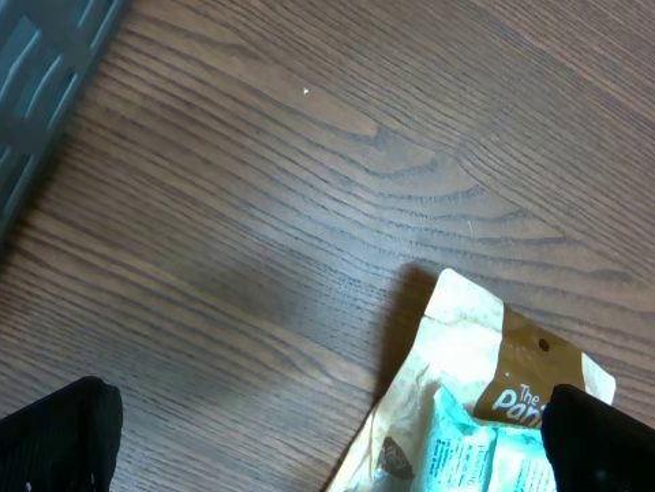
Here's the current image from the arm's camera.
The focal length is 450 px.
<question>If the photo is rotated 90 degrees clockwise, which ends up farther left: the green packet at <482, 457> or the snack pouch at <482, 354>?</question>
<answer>the green packet</answer>
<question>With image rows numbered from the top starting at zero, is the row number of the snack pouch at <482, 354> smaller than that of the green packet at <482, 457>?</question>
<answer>yes</answer>
